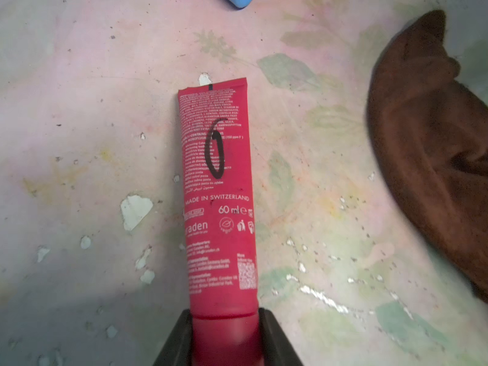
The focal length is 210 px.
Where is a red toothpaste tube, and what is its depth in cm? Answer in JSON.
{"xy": [219, 211], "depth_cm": 9.0}
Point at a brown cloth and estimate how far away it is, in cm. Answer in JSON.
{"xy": [453, 169], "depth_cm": 14.2}
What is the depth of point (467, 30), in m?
0.189
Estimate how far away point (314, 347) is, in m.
0.115
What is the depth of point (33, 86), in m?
0.134
